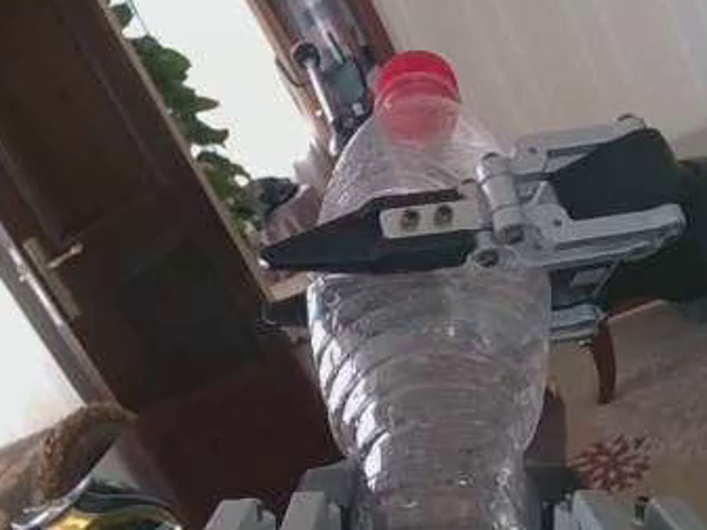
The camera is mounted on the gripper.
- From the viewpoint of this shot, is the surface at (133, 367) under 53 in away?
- nope
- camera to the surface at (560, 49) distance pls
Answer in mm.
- Estimated at 2314 mm.
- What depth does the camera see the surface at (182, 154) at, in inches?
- The depth is 109.6 in.
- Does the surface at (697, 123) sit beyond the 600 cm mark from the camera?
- nope
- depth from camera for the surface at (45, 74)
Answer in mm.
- It's 2379 mm away.
